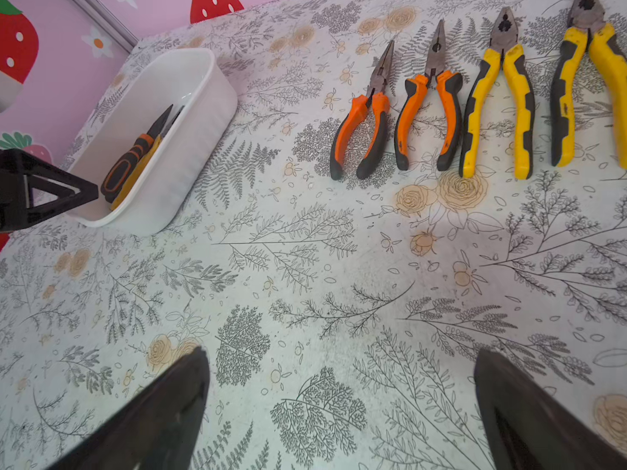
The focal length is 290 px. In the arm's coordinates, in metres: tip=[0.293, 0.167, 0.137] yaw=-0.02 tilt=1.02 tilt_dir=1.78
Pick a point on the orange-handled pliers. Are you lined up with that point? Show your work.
Orange-handled pliers: pixel (379, 100)
Where the gripper would land if lowered vertically: (401, 379)
Gap right in the image ≈ 0.004 m
Gap up in the image ≈ 0.228 m
Image right, in the arm's axes = (cos(yaw), sin(yaw)) = (cos(-0.02), sin(-0.02)) = (1.000, -0.020)
Image up, in the arm's axes = (-sin(yaw), cos(yaw)) = (0.020, 1.000)
Move = gap right × image right + gap up × image up = 0.004 × (1.000, -0.020) + 0.228 × (0.020, 1.000) = (0.009, 0.228) m
Target = tip + move = (0.293, 0.167) + (0.009, 0.228) = (0.302, 0.395) m
Length of the move = √(0.009² + 0.228²) = 0.228 m
Lined up (within 0.02 m)? 0.228 ≥ 0.02, so no
